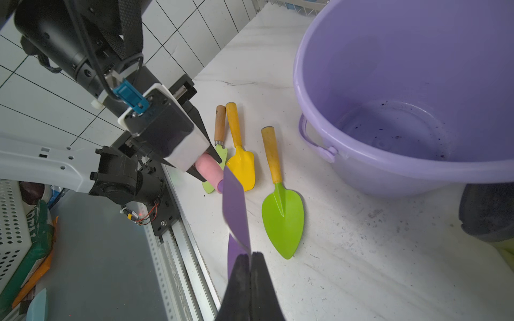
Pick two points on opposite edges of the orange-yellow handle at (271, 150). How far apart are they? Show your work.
True size ≈ 10.1 cm
Edges: (267, 126), (278, 182)
Size in pixels = √((278 - 267)² + (182 - 126)²) = 57 px
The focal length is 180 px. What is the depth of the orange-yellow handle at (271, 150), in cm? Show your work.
Depth = focal length × true size / size in pixels = 180 × 10.1 / 57 = 31.9 cm
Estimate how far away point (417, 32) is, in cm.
21.4
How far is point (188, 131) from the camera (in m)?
0.116
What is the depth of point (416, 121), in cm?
27.7
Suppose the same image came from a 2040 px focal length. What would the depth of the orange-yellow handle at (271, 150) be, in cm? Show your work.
Depth = focal length × true size / size in pixels = 2040 × 10.1 / 57 = 361.5 cm
